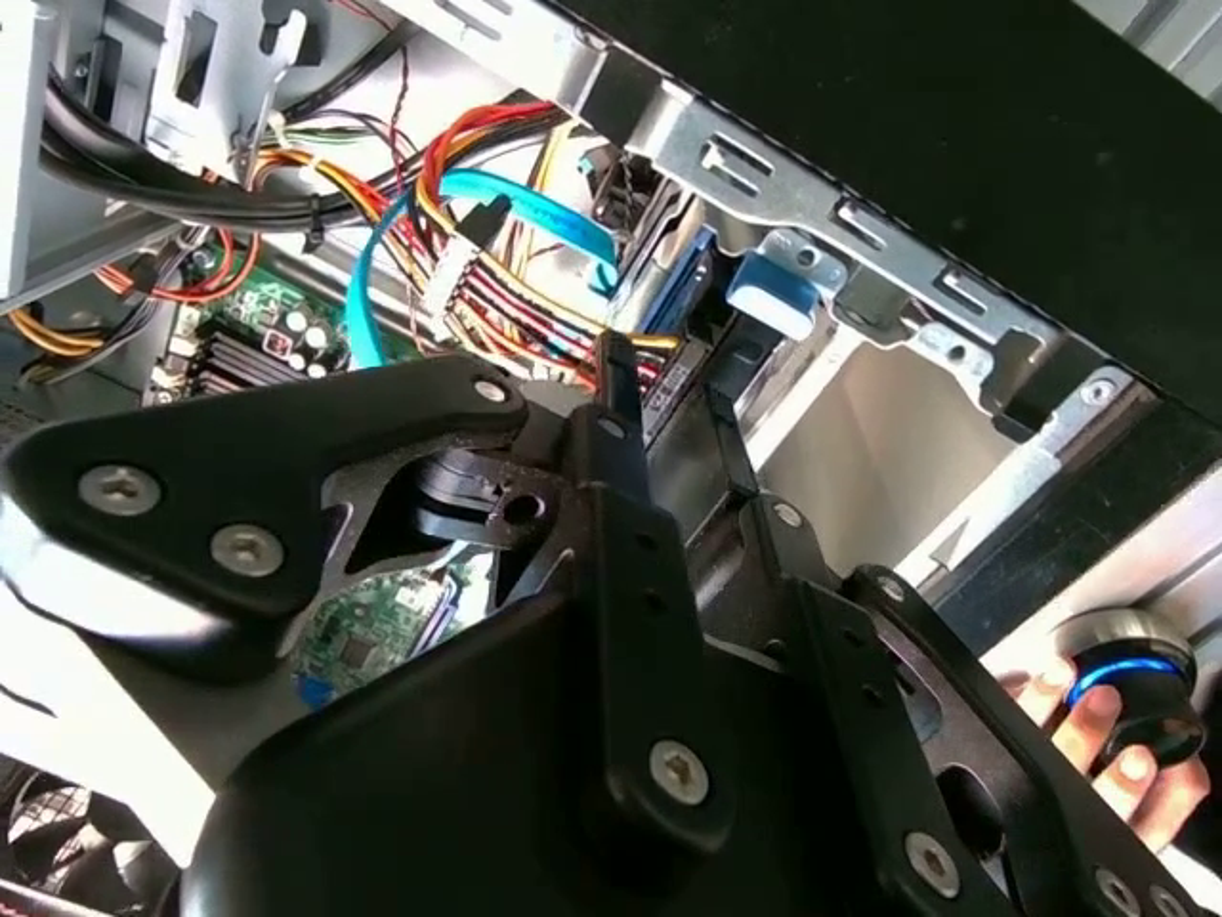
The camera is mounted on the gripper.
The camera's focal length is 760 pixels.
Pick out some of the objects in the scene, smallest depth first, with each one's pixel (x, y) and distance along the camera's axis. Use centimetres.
- blue plastic latch: [760, 289]; 13.8 cm
- black cable: [79, 149]; 18.6 cm
- black cable: [394, 42]; 26.7 cm
- green circuit board: [289, 325]; 30.6 cm
- black cooling fan: [77, 845]; 31.9 cm
- blue flat cable: [1104, 673]; 35.9 cm
- green circuit board: [363, 633]; 40.7 cm

